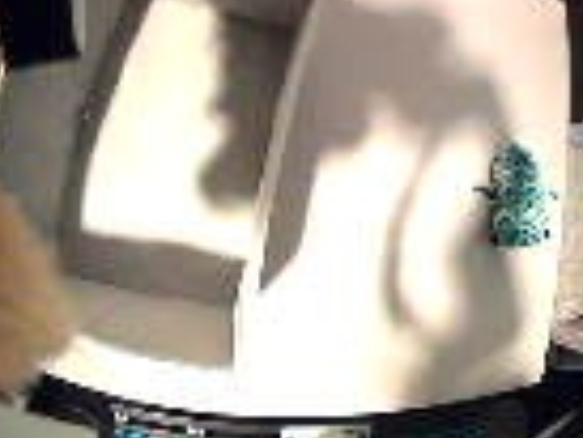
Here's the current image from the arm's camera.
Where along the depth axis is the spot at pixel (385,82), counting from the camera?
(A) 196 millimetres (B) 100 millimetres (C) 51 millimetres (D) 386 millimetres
(D) 386 millimetres

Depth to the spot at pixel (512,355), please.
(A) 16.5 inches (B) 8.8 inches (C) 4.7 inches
(A) 16.5 inches

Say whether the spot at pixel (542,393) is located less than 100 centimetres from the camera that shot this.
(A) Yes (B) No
(B) No

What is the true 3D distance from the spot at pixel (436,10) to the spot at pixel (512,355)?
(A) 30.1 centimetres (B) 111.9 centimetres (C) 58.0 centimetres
(C) 58.0 centimetres

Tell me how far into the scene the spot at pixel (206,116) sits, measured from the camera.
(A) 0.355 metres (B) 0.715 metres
(A) 0.355 metres

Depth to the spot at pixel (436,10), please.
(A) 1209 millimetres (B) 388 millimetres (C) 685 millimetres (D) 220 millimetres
(B) 388 millimetres

